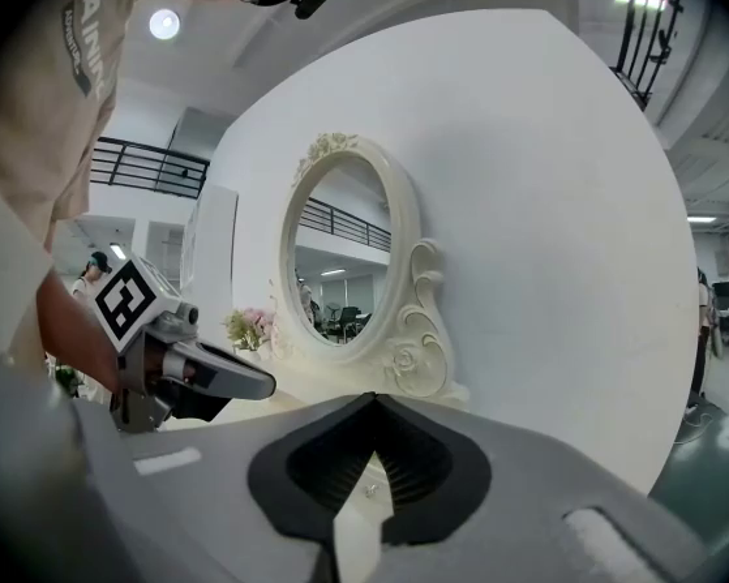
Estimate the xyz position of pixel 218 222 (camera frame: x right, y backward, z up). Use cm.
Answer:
(-100.5, -116.6, 48.3)

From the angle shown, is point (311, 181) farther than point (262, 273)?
No

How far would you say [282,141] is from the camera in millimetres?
779

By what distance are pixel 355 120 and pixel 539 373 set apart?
2.560 ft

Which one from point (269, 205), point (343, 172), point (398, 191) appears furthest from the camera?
point (269, 205)

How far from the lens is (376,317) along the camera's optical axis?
1.366 ft

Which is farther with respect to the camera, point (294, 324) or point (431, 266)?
point (294, 324)

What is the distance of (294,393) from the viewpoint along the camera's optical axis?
461mm

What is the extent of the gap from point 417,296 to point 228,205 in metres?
1.488

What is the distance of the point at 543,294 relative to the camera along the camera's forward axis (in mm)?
264

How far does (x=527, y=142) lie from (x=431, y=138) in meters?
0.209

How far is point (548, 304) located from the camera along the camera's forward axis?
0.258 m

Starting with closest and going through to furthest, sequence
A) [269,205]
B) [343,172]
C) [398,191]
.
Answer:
[398,191] → [343,172] → [269,205]

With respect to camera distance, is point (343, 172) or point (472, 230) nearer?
point (472, 230)

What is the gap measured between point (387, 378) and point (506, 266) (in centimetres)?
32.8

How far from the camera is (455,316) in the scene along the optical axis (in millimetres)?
344

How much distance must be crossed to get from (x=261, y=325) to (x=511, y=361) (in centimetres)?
81.6

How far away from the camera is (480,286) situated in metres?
0.323

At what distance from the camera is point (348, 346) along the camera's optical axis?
467 mm

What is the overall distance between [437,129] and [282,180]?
640 mm

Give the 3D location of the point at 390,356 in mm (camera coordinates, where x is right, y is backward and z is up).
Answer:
(55, -403, -139)

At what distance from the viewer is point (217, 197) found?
1179mm

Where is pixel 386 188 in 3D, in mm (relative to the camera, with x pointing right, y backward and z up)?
(47, -412, 230)
